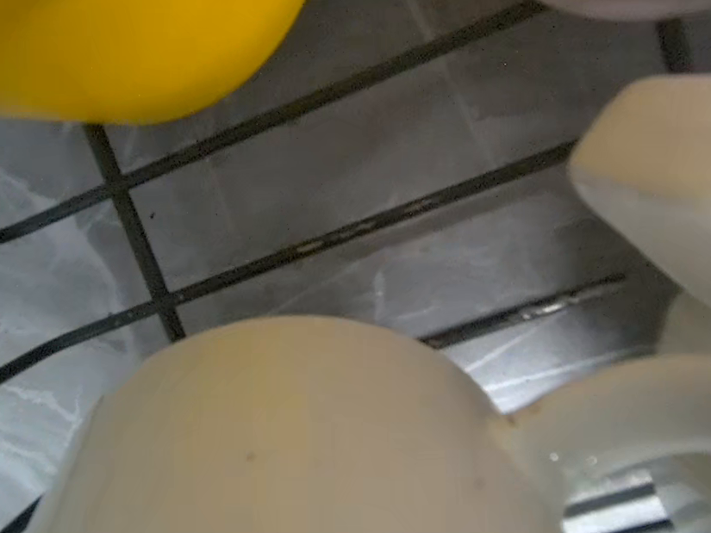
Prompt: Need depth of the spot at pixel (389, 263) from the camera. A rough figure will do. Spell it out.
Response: Fourteen centimetres

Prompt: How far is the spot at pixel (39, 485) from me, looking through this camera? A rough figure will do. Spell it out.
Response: Fifteen centimetres

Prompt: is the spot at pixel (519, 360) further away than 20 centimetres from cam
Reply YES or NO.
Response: NO

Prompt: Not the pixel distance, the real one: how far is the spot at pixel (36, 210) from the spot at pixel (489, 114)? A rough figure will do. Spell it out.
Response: Eleven centimetres

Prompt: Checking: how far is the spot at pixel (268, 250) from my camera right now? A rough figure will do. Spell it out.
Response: Fourteen centimetres

